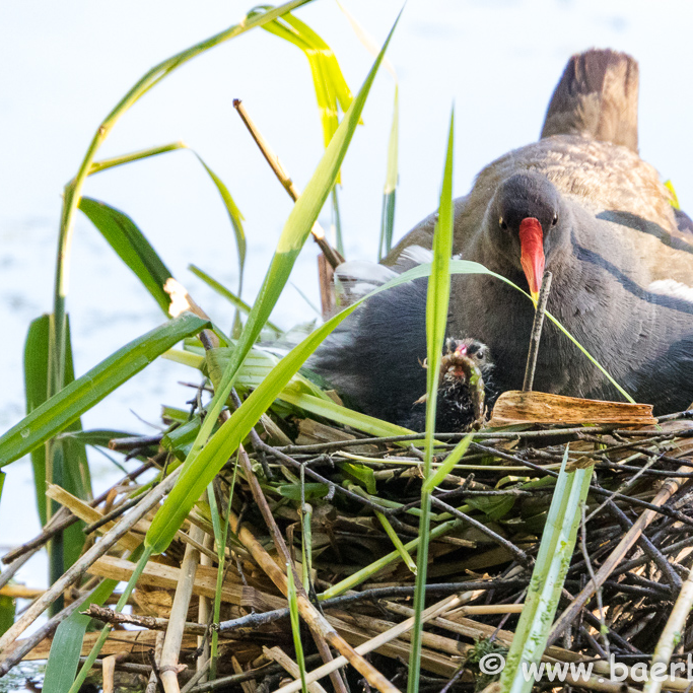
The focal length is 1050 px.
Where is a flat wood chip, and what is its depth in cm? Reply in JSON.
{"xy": [565, 410], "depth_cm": 40.7}
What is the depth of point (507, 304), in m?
0.54
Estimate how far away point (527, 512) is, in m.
0.41
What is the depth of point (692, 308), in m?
0.57
